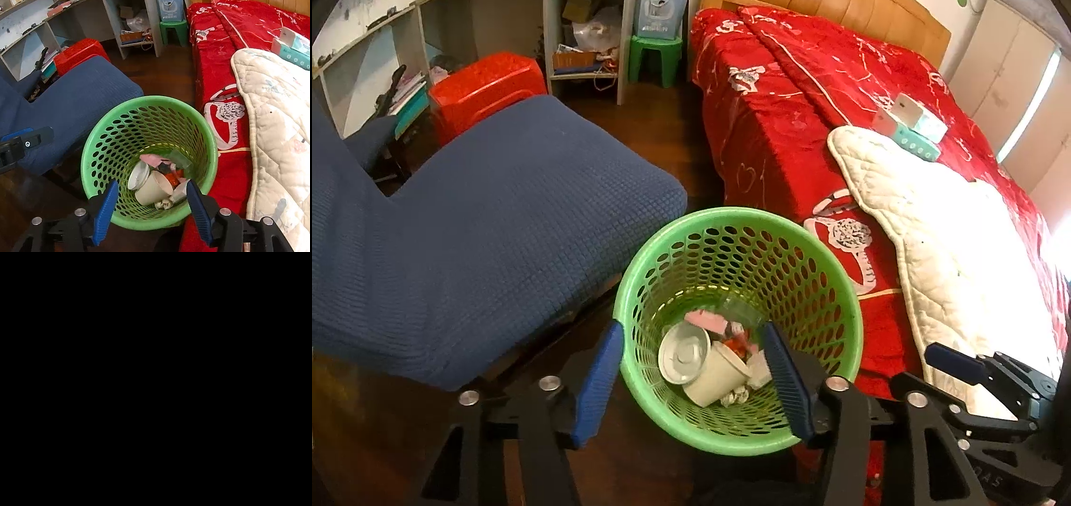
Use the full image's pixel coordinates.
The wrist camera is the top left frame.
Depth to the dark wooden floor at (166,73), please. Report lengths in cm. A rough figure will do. 119 centimeters
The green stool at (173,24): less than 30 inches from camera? nope
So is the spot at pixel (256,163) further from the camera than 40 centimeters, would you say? nope
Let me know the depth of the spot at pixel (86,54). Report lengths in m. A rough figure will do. 0.70 meters
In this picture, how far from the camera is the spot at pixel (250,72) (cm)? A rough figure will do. 28 centimeters
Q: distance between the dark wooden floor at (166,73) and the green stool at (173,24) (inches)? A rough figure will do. 23 inches
